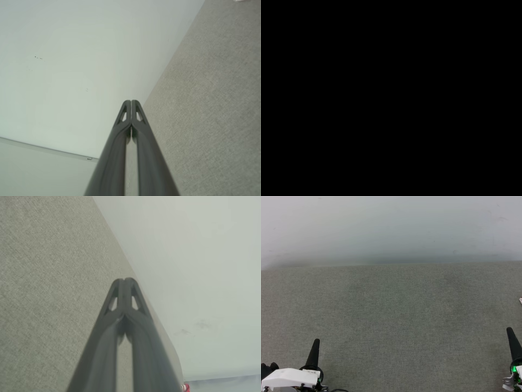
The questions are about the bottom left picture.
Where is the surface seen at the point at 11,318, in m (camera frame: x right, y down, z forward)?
(-0.096, 0.019, 0.163)

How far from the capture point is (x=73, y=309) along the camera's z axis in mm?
227

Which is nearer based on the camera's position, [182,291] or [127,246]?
[127,246]

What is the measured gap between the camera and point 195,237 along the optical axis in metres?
0.637

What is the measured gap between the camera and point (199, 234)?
0.628 meters

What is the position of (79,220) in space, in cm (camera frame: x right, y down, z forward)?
(-7.3, -10.8, 27.7)

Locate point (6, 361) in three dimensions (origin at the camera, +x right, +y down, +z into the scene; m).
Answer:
(-0.094, 0.051, 0.156)

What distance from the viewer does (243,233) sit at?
0.613 metres

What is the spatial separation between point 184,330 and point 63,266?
0.847 metres

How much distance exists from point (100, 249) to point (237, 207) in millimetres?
489

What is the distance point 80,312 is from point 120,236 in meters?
0.479

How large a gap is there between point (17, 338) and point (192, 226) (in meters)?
0.594

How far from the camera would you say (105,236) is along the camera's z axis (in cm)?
34.0

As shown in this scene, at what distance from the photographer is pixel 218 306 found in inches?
33.13

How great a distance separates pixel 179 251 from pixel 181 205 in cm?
16.3

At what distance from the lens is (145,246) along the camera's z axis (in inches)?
26.74

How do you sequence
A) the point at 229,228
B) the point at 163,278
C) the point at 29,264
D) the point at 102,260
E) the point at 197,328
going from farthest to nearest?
the point at 197,328 > the point at 163,278 > the point at 229,228 > the point at 102,260 > the point at 29,264

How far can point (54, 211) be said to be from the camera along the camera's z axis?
0.232 meters

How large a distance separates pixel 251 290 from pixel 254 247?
0.632 feet

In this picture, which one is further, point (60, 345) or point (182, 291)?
point (182, 291)

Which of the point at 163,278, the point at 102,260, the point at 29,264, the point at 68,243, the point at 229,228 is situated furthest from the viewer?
the point at 163,278

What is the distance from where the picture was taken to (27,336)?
0.173m

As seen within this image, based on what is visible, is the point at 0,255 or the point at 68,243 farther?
the point at 68,243
